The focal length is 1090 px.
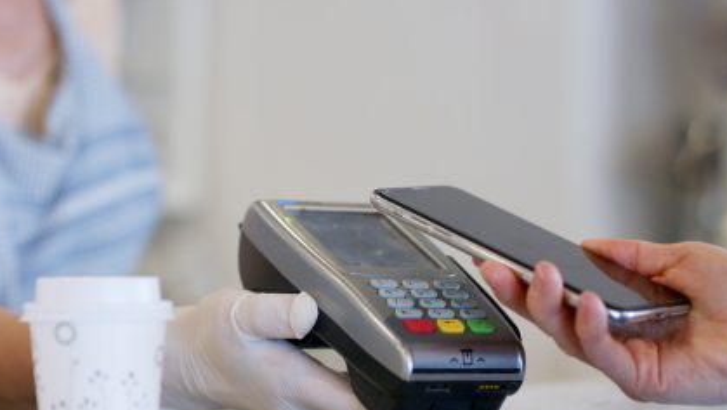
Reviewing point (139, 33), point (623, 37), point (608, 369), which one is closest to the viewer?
point (608, 369)

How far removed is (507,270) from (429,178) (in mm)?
1838

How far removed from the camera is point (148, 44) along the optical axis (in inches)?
86.2

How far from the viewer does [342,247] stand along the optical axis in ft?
2.13

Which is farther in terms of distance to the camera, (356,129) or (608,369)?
(356,129)

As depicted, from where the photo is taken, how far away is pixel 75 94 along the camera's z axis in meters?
1.60

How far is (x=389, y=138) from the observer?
2.47 m

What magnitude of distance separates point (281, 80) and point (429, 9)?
1.25ft

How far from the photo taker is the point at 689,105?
2.78m

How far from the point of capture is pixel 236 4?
2.35 metres

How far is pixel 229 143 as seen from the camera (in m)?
2.35

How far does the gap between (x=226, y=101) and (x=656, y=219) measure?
110cm

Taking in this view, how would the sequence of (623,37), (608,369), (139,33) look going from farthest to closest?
(623,37), (139,33), (608,369)

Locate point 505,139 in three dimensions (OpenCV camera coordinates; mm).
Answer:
(319, -146, 2462)

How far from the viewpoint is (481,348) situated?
556 mm

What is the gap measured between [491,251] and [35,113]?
1.14m

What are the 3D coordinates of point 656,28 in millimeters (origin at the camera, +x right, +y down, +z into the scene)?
(718, -431, 2705)

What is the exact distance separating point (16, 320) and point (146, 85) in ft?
4.37

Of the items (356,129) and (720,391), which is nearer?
(720,391)

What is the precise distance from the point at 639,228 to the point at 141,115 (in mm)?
1223

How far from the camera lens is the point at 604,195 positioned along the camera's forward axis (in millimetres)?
2530

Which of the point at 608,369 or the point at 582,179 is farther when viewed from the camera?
the point at 582,179

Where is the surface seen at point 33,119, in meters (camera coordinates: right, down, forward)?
(-0.49, -0.13, 1.59)
